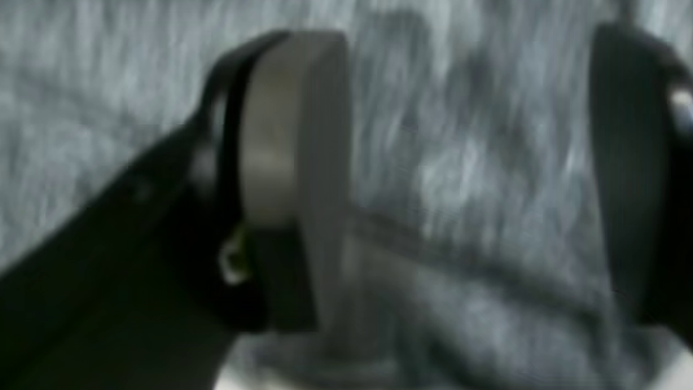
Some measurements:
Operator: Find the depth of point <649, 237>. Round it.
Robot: 0.09 m
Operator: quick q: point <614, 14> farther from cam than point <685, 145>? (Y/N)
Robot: Y
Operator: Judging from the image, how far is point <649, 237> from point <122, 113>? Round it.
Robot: 0.13 m
